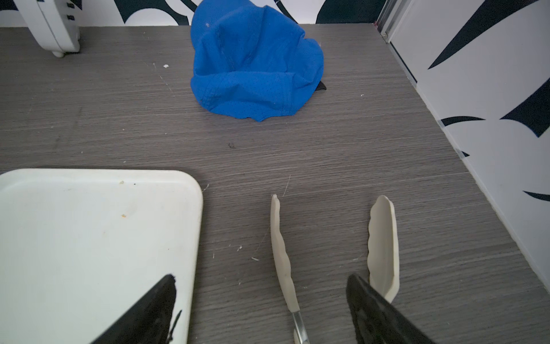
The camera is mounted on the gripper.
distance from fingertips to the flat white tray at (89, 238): 0.188 m.
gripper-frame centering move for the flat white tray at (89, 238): Left 0.164 m / down 0.047 m.
